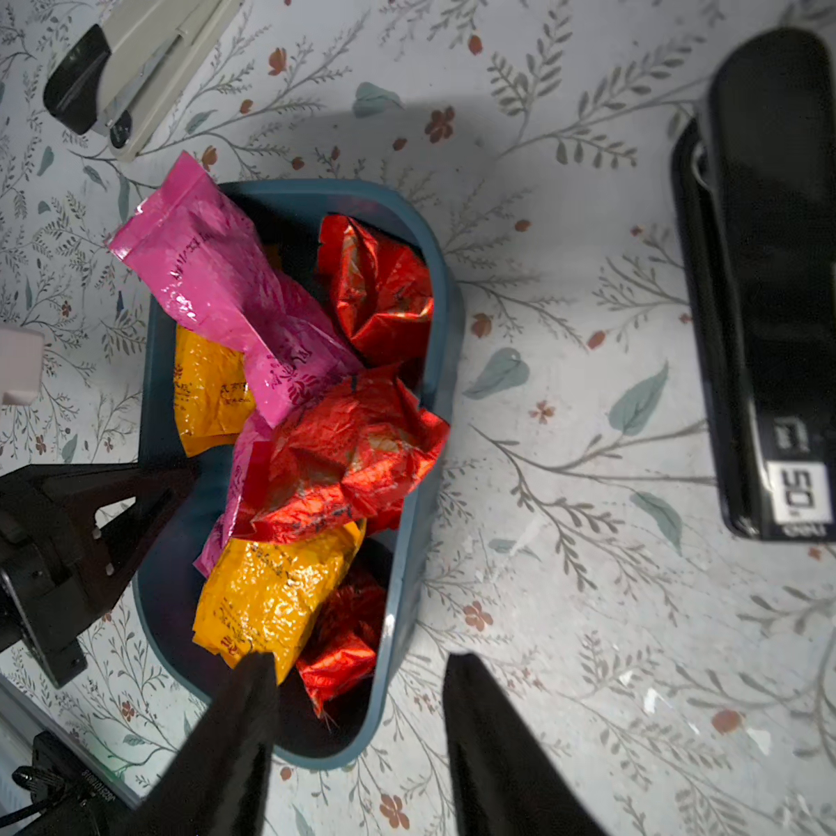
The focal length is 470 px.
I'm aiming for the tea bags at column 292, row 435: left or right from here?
Going by the photo, left.
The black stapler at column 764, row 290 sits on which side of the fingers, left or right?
Right for the black stapler at column 764, row 290.
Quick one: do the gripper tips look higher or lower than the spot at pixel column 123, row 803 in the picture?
In the picture, the gripper tips appear higher than the spot at pixel column 123, row 803.
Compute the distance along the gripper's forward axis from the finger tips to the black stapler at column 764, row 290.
Something like 8.2 cm.
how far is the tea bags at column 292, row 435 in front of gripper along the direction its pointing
The tea bags at column 292, row 435: 11.0 cm.
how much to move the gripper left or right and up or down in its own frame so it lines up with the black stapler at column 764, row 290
Go 12.2 cm to the right and 5.4 cm up.
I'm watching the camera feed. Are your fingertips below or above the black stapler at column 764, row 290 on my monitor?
The fingertips appear below the black stapler at column 764, row 290 in the shot.
